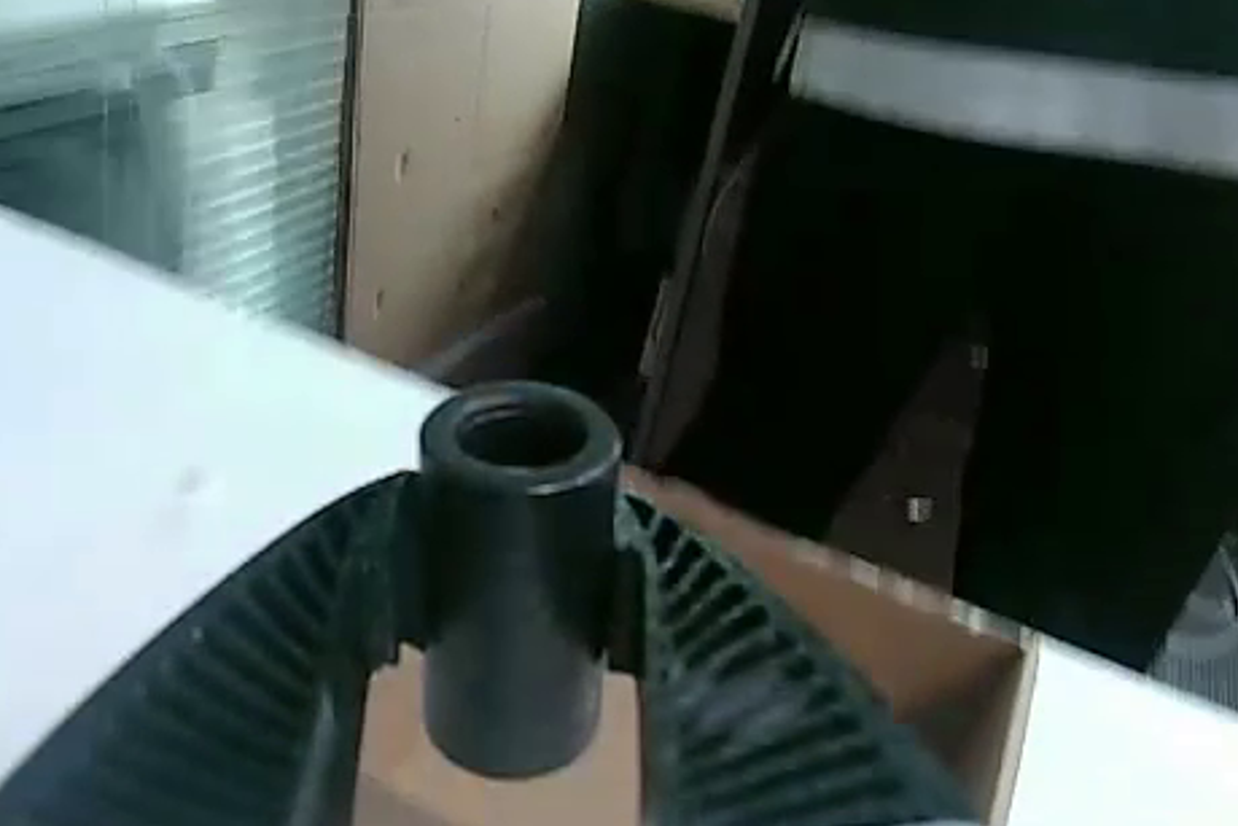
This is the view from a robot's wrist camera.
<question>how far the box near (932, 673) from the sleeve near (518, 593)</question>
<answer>28.1 centimeters</answer>
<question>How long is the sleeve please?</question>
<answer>4.3 centimeters</answer>
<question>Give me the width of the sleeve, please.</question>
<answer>2.0 centimeters</answer>
